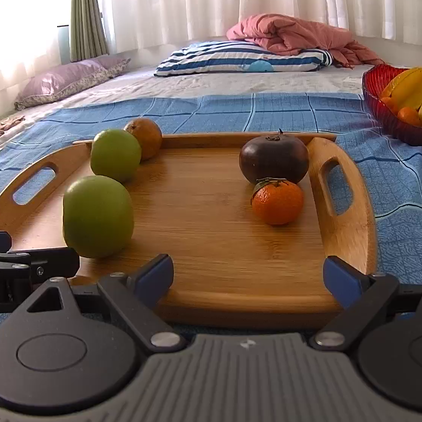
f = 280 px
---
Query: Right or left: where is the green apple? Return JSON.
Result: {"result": "left"}
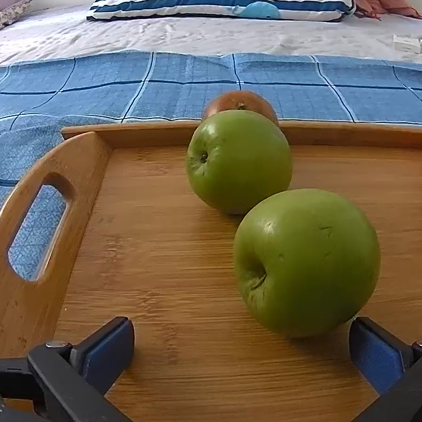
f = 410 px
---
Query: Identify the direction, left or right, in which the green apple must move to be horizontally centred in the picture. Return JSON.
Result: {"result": "left"}
